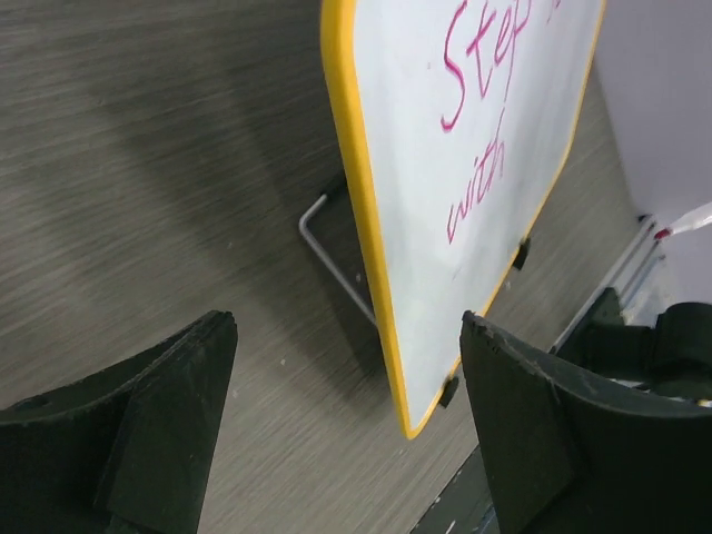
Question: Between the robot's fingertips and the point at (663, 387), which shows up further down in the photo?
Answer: The point at (663, 387)

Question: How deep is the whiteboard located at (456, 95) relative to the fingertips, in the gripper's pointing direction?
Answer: 7.2 cm

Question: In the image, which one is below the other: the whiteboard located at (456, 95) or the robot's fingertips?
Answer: The robot's fingertips

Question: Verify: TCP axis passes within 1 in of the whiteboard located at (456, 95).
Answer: Nope

